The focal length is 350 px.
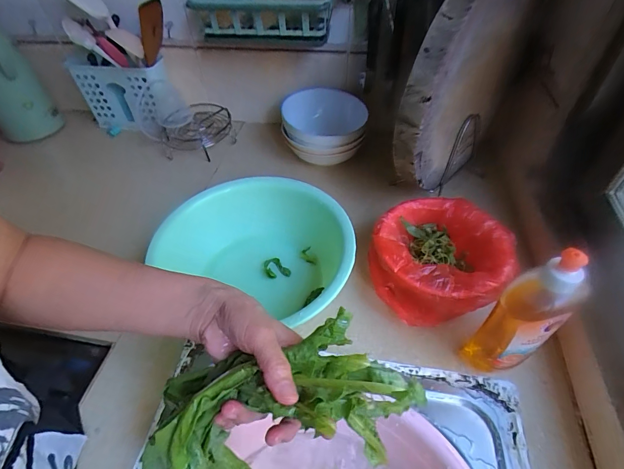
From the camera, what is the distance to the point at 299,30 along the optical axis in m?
0.612

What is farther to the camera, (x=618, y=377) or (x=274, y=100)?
(x=274, y=100)

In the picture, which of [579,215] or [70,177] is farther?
[70,177]

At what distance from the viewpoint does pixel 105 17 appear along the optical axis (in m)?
0.654

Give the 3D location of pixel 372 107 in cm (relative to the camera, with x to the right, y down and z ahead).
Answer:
(13.7, -28.6, 78.0)

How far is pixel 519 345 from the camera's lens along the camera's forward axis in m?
0.373

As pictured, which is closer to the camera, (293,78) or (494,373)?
(494,373)

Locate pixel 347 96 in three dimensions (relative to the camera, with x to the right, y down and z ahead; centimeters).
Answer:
(7.4, -28.6, 72.1)

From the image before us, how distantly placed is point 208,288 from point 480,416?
1.141 feet

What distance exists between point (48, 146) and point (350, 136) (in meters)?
0.791

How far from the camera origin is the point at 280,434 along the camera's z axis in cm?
25.3

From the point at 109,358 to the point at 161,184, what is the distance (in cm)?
52.0

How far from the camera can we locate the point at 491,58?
0.528 m

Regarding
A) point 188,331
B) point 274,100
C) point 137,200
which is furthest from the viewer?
point 137,200

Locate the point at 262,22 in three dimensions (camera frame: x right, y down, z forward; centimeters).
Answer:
(-9.0, -38.0, 62.3)

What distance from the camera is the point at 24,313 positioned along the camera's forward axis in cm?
31.5

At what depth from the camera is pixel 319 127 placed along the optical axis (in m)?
0.771

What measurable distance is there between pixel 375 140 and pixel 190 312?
64.3cm

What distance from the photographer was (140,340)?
479mm

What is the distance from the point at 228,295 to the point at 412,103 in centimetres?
34.0

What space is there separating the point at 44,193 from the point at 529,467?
3.861 feet

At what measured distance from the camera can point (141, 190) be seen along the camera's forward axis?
916 mm

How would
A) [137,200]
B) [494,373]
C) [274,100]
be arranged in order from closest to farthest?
1. [494,373]
2. [274,100]
3. [137,200]
